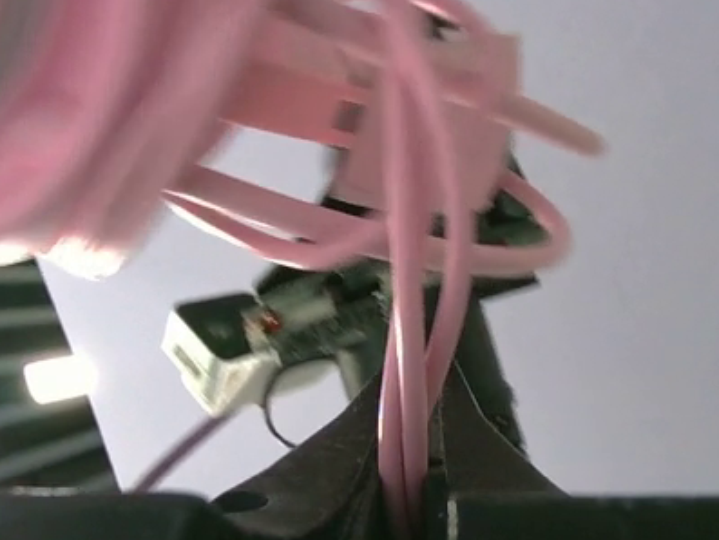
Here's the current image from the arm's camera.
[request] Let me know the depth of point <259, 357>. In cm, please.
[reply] about 29.3 centimeters
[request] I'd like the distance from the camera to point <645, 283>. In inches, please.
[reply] about 25.6 inches
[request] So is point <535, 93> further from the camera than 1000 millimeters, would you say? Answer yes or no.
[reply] no
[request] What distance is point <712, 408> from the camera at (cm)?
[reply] about 63.1 centimeters
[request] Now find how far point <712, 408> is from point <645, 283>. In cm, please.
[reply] about 13.3 centimeters
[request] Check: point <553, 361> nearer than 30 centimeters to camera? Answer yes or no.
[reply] no
